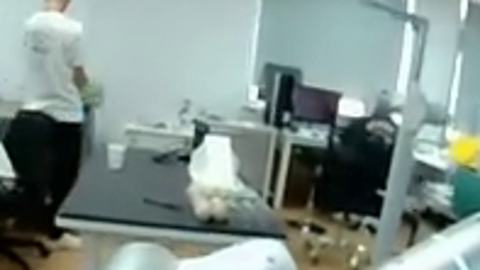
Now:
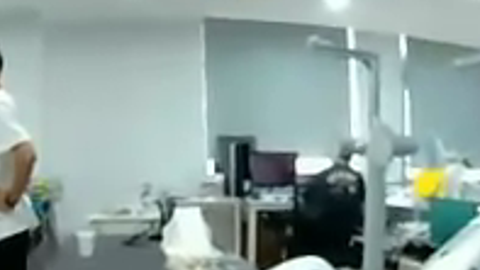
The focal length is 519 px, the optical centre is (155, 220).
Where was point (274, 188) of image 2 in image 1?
[312, 124]
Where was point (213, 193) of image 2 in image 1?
[252, 119]
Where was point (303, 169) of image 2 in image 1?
[344, 110]
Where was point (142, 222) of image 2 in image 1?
[177, 139]
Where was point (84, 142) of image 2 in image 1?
[131, 50]
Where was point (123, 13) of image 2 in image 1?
out of view
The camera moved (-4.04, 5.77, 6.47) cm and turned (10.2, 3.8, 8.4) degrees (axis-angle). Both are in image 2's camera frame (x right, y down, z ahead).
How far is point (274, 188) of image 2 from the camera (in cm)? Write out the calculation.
Match in image 1: (312, 124)
Lens distortion: too large to triangulate
Depth ≈ 503.6 cm
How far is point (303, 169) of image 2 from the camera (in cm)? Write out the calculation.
Match in image 1: (344, 110)
Lens distortion: too large to triangulate
Depth ≈ 532.9 cm
